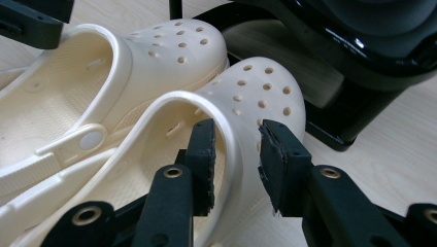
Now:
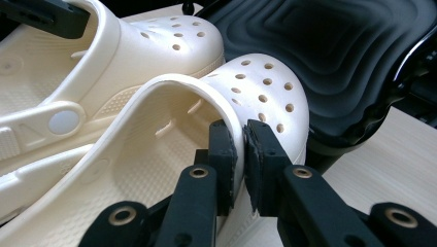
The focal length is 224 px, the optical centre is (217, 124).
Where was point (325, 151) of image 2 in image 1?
[378, 84]
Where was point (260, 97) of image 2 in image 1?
moved
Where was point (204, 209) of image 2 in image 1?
on the gripper
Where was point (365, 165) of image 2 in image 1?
[421, 118]
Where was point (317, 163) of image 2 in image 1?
[361, 107]
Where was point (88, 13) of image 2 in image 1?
moved
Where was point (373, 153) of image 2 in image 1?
[431, 104]
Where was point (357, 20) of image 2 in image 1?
out of view
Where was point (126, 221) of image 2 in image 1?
on the gripper
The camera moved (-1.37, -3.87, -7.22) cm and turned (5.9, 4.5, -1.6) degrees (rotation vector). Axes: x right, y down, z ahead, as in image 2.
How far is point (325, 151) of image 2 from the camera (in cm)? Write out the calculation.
Same point in image 1: (378, 84)
Lens distortion: small
Corrected for the turn = (378, 84) rotated by (-5.9, -4.5, 1.6) degrees = (352, 113)
Parallax in y = 113 - 151 = -38 px
Pixels from centre = 113 - 124 = -11 px
Depth = (focal length * move down - pixels from centre * move ahead) / parallax = (224 * (-3.87) - (-11) * (-7.22)) / (-38) = (-866.88 - 79.42) / (-38) = -946.3 / (-38) = 24.9 cm
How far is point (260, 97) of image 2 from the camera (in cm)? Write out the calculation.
Same point in image 1: it moved, so can't triangulate
Estimated depth ~ 15.9 cm
